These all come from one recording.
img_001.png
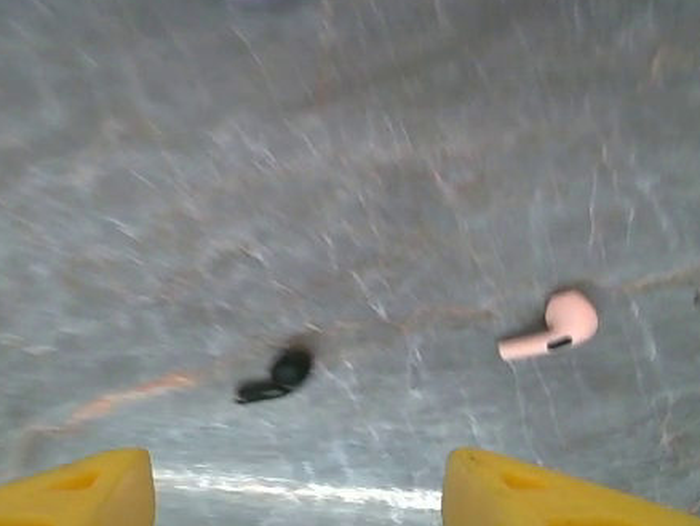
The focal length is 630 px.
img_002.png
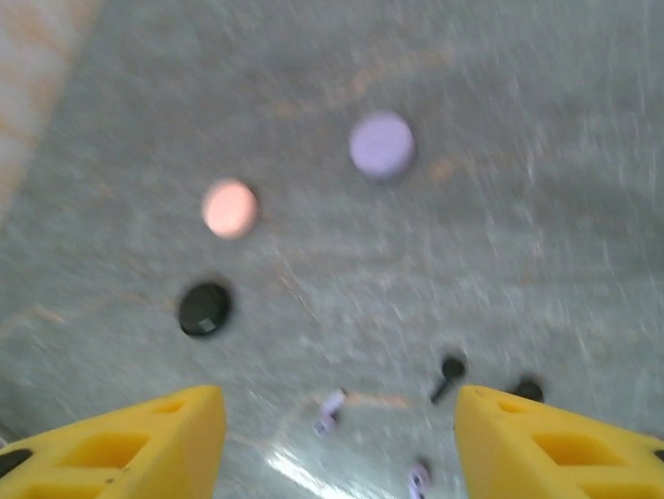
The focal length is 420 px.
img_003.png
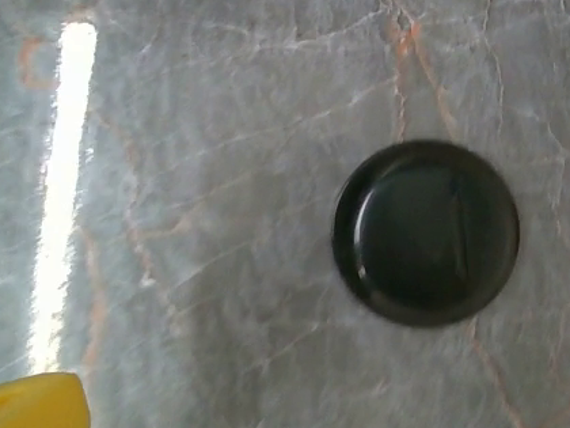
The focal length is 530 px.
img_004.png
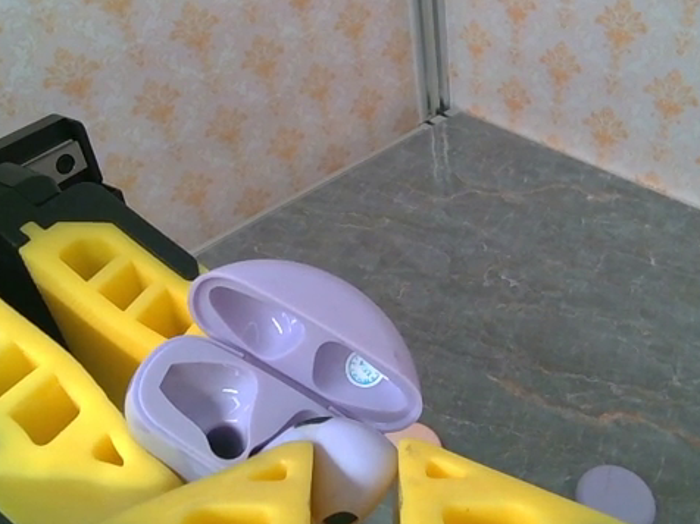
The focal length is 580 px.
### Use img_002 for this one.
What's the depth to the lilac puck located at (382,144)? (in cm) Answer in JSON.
{"value_cm": 31.6}

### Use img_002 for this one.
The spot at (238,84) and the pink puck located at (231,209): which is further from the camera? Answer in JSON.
{"value": "spot at (238,84)"}

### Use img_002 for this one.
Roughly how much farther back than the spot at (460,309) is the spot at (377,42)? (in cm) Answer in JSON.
{"value_cm": 8.2}

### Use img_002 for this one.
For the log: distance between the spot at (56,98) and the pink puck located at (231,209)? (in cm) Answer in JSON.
{"value_cm": 39.3}

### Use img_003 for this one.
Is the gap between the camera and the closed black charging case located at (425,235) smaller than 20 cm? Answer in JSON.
{"value": true}

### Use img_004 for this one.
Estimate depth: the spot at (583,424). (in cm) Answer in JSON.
{"value_cm": 44.3}

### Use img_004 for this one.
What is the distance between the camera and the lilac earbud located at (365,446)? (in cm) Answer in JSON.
{"value_cm": 8.9}

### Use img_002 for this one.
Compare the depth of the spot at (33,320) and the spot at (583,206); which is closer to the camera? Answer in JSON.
{"value": "spot at (583,206)"}

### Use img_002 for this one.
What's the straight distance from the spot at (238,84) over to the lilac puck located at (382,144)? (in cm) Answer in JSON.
{"value_cm": 19.3}

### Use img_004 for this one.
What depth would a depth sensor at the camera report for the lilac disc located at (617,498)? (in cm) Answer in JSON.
{"value_cm": 37.9}

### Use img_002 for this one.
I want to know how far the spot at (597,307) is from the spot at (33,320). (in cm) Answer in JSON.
{"value_cm": 54.6}

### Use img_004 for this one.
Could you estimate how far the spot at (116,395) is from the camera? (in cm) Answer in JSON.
{"value_cm": 13.7}

